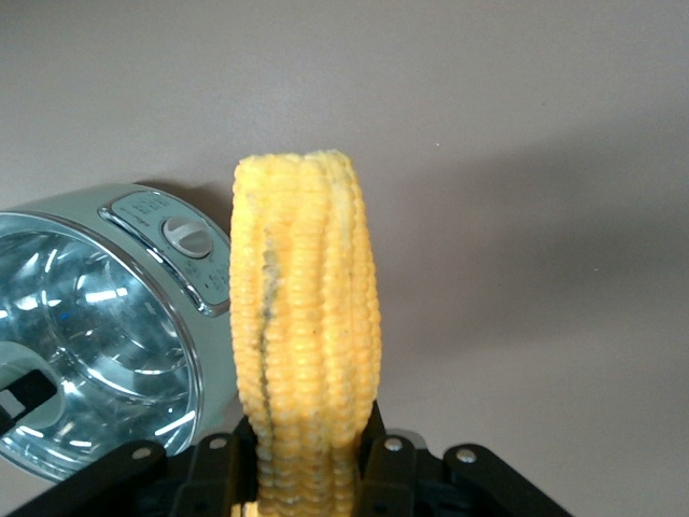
From the lens, the spot at (x=575, y=397) is about 15.4 in away.
Checking the spot at (x=363, y=449) against the spot at (x=148, y=96), the farther from the camera turns out to be the spot at (x=148, y=96).
The vector from the spot at (x=211, y=149) to the spot at (x=640, y=345) has a length of 16.7 in.
The vector from the spot at (x=416, y=171) to the spot at (x=575, y=397) has a length of 10.3 in.
Seen from the camera, the spot at (x=211, y=149) lies at a depth of 14.9 in.
